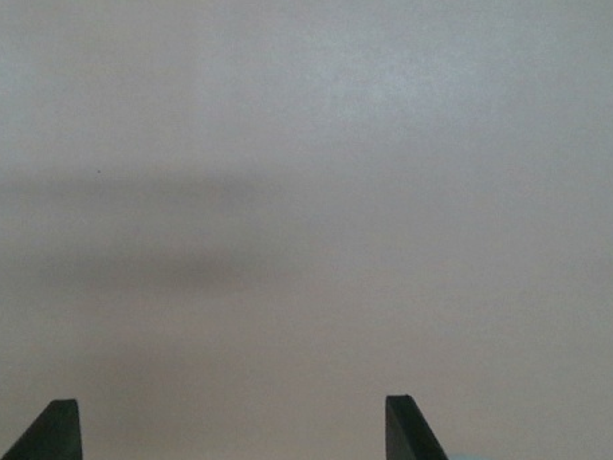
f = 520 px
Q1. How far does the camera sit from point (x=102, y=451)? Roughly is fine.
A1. 64 centimetres.

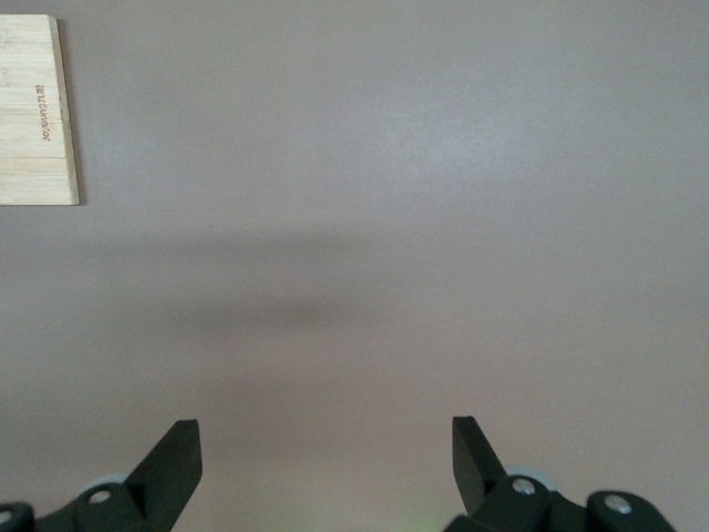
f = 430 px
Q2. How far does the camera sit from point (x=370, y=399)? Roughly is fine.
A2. 63 centimetres.

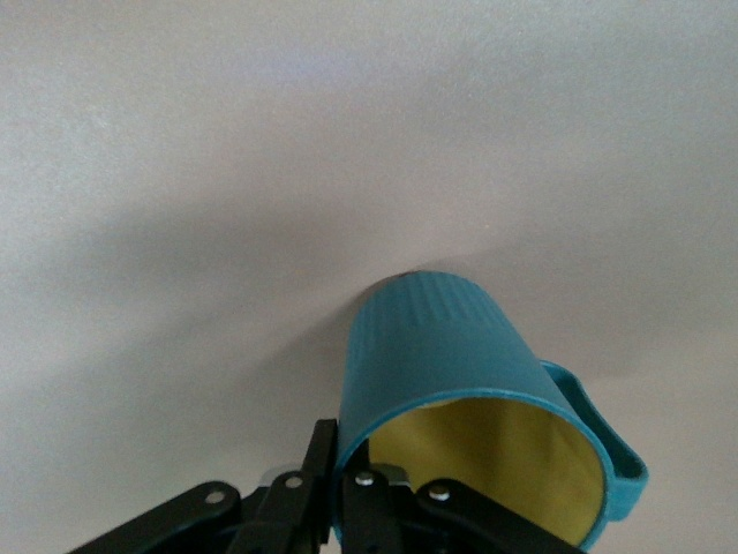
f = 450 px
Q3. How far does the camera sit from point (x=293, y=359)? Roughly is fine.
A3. 22 centimetres.

